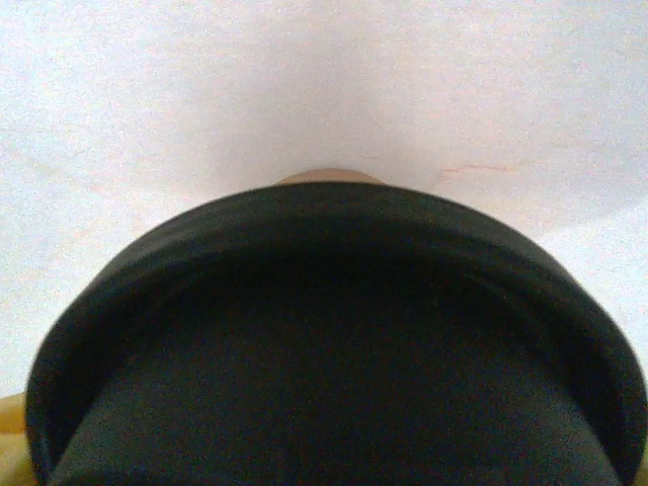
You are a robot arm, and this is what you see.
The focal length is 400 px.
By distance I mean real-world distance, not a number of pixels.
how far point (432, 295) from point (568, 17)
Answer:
0.105m.
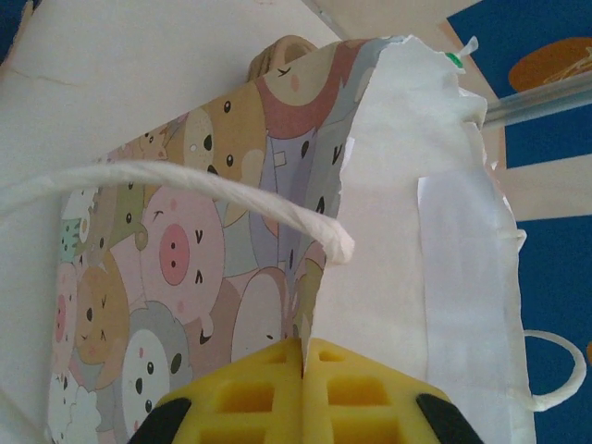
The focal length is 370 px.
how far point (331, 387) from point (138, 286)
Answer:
0.125m.
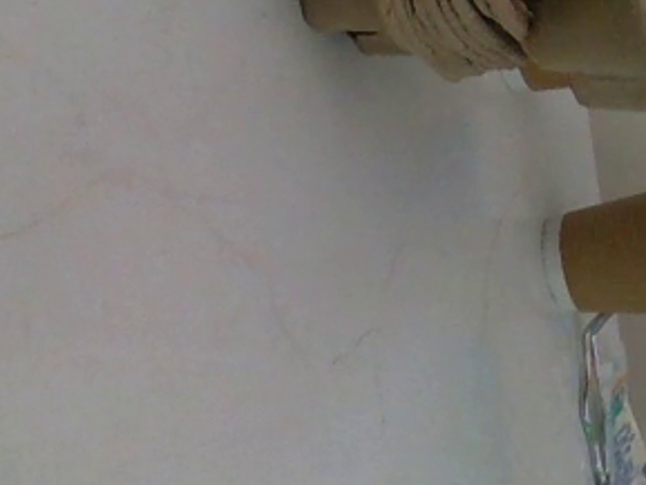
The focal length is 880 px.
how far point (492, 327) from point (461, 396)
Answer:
0.066m.
